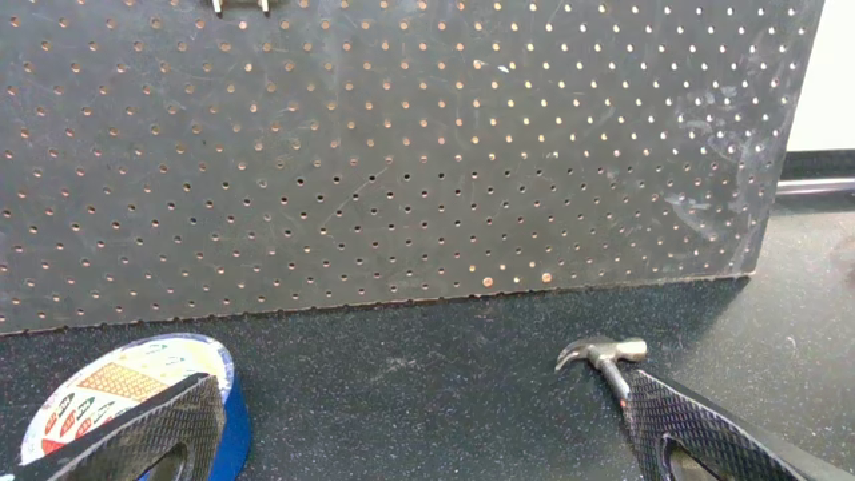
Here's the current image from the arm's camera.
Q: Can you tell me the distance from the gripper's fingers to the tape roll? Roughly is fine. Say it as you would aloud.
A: nine inches
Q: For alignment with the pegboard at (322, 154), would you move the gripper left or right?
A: left
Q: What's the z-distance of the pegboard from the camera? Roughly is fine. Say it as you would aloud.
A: twelve inches
